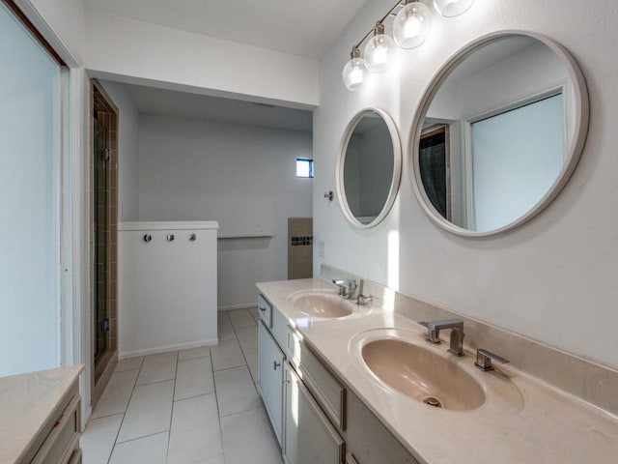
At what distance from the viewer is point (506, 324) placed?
0.88 m

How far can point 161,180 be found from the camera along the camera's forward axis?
342 centimetres

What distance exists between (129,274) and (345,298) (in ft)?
6.81

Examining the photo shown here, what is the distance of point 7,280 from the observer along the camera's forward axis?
1356 mm

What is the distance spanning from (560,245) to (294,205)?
3466 millimetres

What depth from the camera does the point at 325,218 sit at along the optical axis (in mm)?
2145

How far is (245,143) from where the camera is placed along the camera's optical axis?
12.4 ft

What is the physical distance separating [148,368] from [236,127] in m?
2.98

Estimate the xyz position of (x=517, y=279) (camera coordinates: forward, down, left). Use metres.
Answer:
(0.85, 0.15, -0.65)

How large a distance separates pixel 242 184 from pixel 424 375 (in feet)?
10.9

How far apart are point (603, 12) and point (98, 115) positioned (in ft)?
9.64

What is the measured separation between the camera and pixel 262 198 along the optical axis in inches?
153

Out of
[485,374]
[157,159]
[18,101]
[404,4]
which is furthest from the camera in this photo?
[157,159]

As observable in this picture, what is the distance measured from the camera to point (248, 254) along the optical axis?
386 cm

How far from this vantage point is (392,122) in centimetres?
140

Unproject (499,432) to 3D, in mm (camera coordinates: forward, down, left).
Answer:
(580, 427, -406)

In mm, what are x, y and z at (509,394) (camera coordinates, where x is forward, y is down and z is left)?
(717, 429, -528)

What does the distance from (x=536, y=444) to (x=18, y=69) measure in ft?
8.11

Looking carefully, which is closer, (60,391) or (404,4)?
(60,391)

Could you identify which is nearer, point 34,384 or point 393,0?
point 34,384

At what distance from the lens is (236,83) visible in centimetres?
200

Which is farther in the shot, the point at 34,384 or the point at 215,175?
the point at 215,175

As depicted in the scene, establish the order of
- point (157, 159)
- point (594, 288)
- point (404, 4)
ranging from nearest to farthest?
point (594, 288), point (404, 4), point (157, 159)
